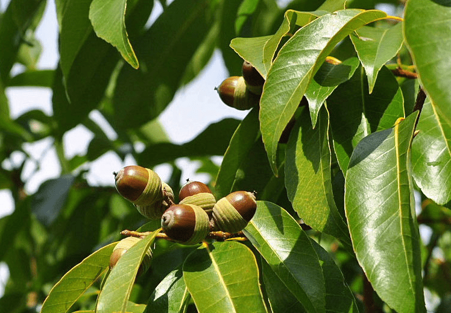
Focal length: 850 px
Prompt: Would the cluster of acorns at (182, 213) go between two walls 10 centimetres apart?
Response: yes

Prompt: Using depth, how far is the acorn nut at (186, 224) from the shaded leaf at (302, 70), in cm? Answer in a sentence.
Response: distance from the acorn nut at (186, 224) to the shaded leaf at (302, 70) is roughly 7.8 centimetres

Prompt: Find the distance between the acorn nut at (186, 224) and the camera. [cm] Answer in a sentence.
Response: From where the picture was taken, the acorn nut at (186, 224) is about 34.2 centimetres away.

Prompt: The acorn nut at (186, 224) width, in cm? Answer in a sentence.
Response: The acorn nut at (186, 224) is approximately 1.6 centimetres in width.

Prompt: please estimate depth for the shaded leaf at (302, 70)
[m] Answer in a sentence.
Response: In camera coordinates, the shaded leaf at (302, 70) has a depth of 0.343 metres.

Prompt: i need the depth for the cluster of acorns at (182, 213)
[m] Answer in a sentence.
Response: The distance from the camera to the cluster of acorns at (182, 213) is 0.344 metres.

